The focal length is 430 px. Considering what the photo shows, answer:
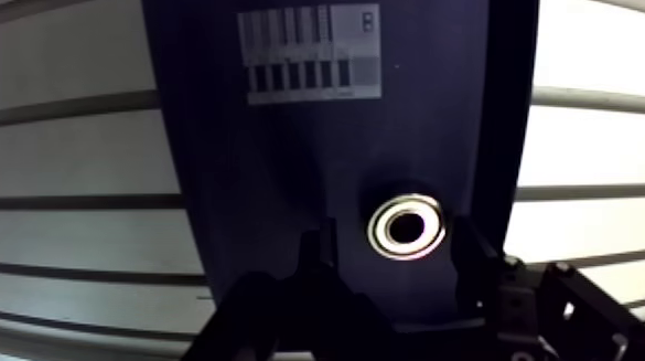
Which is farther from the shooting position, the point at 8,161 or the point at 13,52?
the point at 8,161

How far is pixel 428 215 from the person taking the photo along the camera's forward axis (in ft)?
0.57

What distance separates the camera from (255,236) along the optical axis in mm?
188

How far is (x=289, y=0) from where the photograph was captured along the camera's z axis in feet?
0.45

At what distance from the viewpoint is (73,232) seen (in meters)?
0.20

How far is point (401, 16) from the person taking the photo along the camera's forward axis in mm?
141

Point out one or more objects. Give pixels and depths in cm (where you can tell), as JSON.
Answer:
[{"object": "dark flat housing plate", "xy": [255, 166], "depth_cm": 17.0}, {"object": "shiny ring-shaped bearing", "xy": [407, 225]}]

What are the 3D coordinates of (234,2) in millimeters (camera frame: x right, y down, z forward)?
(-31, -63, 138)

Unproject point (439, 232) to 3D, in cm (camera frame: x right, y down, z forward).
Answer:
(5.0, 2.2, 17.7)

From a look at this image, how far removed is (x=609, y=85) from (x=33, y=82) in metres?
0.26

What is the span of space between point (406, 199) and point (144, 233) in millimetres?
127

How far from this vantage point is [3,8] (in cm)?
13.9

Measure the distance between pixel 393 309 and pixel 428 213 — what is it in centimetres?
6.6

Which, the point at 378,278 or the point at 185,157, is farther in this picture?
the point at 378,278

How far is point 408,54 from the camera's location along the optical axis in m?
0.15

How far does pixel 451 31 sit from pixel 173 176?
0.13 metres

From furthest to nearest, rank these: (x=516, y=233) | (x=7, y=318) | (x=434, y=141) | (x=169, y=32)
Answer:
(x=7, y=318)
(x=516, y=233)
(x=434, y=141)
(x=169, y=32)

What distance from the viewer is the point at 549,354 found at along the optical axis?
8.1 cm
